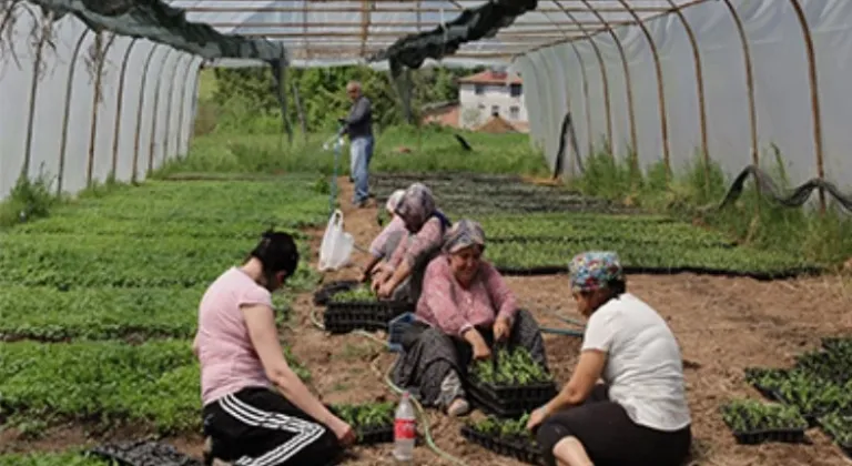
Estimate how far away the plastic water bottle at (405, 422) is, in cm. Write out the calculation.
Endpoints: (406, 391), (403, 461)
True size ~ 31.0 cm
Size in pixels = sqrt((406 - 403)**2 + (461 - 391)**2) = 70 px
Focal length ~ 1100 px
Depth = focal length * true size / size in pixels = 1100 * 31.0 / 70 = 487.1 cm
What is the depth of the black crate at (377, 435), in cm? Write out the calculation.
Endpoints: (357, 436), (393, 431)
True size ~ 17.1 cm
Size in pixels = sqrt((393 - 357)**2 + (436 - 431)**2) = 36 px
Depth = focal length * true size / size in pixels = 1100 * 17.1 / 36 = 522.5 cm
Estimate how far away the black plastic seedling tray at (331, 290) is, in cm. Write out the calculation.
Endpoints: (314, 305), (356, 279)
True size ~ 38.0 cm
Size in pixels = sqrt((356 - 314)**2 + (305 - 279)**2) = 49 px
Depth = focal length * true size / size in pixels = 1100 * 38.0 / 49 = 853.1 cm
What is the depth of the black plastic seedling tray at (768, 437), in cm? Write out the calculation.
Endpoints: (734, 438), (804, 435)
True size ~ 33.4 cm
Size in pixels = sqrt((804 - 734)**2 + (438 - 435)**2) = 70 px
Depth = focal length * true size / size in pixels = 1100 * 33.4 / 70 = 524.9 cm
